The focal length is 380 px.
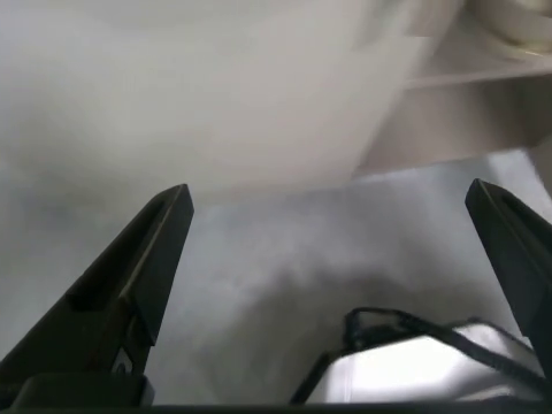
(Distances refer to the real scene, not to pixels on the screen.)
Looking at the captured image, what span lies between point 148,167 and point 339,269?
17.57 inches

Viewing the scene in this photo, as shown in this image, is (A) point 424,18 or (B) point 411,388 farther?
(B) point 411,388

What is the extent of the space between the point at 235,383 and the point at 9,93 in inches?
23.42

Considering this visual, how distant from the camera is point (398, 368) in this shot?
18.97 inches

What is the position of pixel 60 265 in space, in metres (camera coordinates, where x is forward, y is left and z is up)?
(0.510, 0.282, -0.077)

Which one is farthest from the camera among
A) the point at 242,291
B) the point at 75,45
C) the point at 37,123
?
the point at 242,291

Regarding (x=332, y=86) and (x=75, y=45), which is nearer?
(x=75, y=45)

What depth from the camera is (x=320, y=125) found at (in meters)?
0.419

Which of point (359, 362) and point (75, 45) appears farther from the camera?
point (359, 362)

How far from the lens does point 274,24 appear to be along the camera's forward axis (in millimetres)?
247

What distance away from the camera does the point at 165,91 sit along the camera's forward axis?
30.5cm

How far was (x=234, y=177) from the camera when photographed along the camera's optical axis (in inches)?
21.27

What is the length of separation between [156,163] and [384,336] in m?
0.374

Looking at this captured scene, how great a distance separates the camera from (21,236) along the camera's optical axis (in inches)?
17.21

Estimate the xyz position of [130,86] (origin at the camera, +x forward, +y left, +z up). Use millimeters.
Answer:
(291, 109, 90)

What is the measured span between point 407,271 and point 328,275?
0.544 ft

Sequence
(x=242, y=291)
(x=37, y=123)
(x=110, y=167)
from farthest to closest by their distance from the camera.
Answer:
(x=242, y=291)
(x=110, y=167)
(x=37, y=123)

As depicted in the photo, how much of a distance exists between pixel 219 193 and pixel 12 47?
379mm

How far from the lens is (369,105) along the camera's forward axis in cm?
38.7

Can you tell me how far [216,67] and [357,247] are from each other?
0.559m

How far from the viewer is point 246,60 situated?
0.918 feet

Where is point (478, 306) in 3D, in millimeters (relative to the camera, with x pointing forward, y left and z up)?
(735, -417, -205)

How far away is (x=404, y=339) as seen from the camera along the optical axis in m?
0.492
